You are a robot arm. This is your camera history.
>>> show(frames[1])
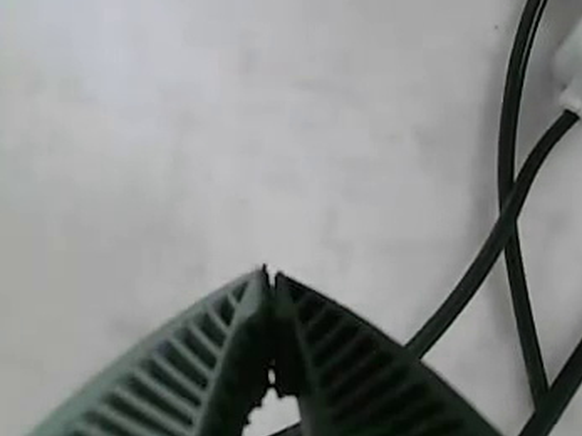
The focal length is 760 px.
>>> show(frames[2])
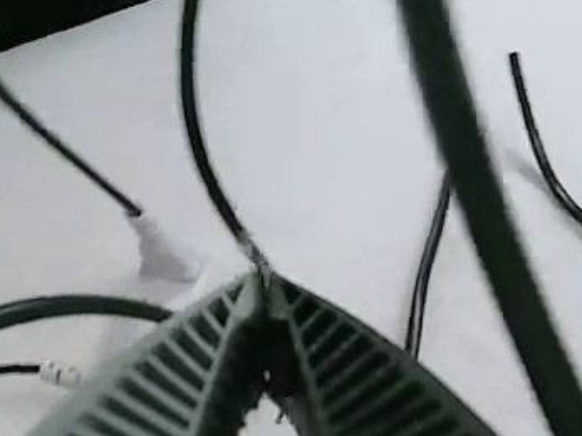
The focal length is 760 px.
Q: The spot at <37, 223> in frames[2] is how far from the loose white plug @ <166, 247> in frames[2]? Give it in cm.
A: 6.3 centimetres
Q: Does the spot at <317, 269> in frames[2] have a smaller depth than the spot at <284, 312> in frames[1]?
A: no
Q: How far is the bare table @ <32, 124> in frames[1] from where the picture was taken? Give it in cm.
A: 17.5 centimetres
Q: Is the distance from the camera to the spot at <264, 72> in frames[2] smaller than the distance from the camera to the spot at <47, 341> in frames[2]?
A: no
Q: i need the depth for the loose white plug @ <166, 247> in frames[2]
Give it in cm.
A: 26.1 centimetres
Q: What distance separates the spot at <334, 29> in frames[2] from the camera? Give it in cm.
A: 32.2 centimetres
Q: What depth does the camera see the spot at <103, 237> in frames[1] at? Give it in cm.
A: 17.1 centimetres
